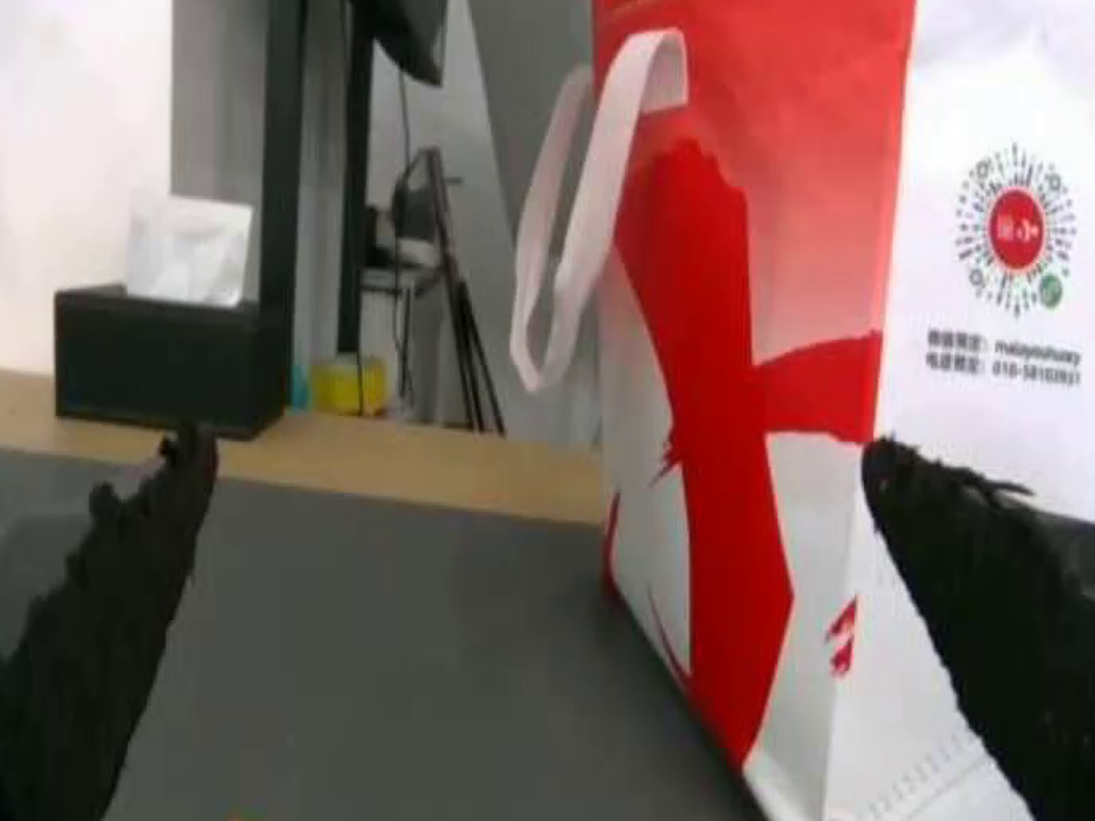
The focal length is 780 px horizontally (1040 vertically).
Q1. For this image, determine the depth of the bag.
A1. The camera sees the bag at a depth of 10.4 inches.

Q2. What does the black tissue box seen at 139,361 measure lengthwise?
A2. In real life, the black tissue box seen at 139,361 is about 9.1 inches long.

